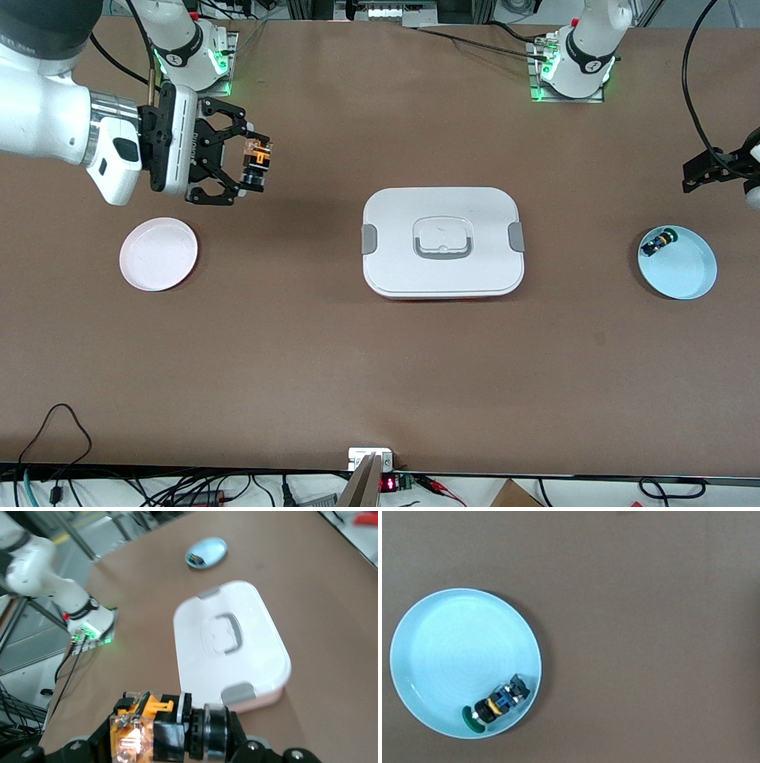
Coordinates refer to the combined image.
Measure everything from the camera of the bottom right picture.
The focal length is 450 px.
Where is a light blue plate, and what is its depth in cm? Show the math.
Location: (445, 646)
Edge pixels: (389, 664), (540, 664)
Size in pixels = 540 − 389 = 151 px
True size ≈ 18.6 cm
Depth = focal length × true size / size in pixels = 450 × 18.6 / 151 = 55.4 cm
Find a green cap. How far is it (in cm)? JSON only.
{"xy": [470, 719], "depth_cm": 53.4}
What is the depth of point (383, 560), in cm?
53.8
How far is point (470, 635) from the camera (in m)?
0.55
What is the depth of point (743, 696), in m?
0.55
